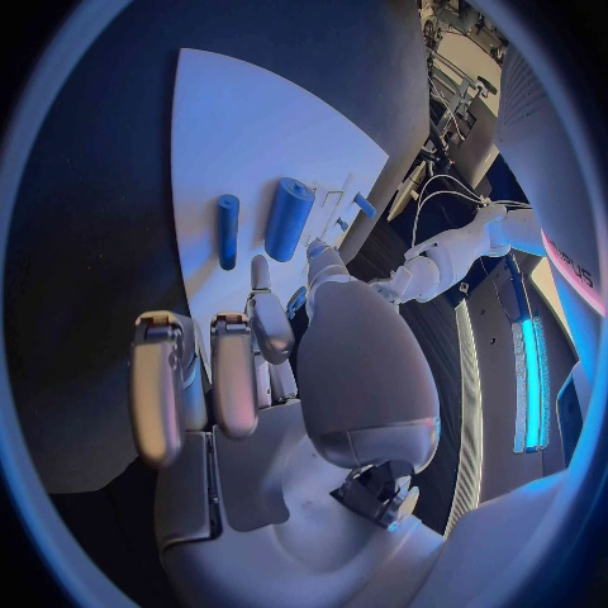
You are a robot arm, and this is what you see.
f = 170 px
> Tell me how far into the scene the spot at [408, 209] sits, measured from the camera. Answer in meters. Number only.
1.707
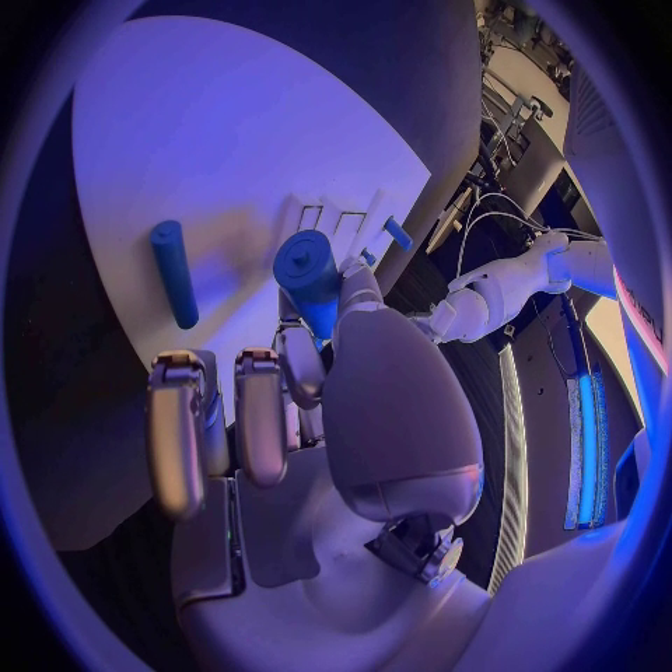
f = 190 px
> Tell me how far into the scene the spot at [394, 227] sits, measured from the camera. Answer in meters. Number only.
0.219
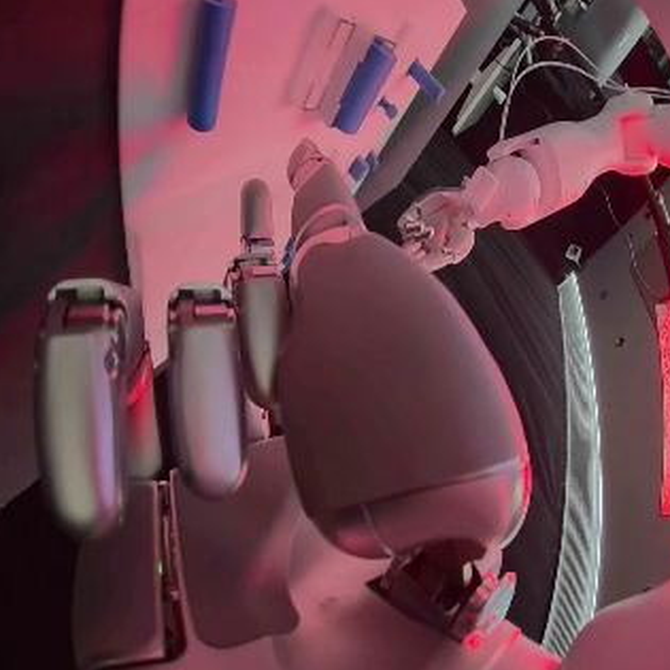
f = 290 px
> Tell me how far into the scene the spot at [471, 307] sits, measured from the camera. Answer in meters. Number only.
1.363
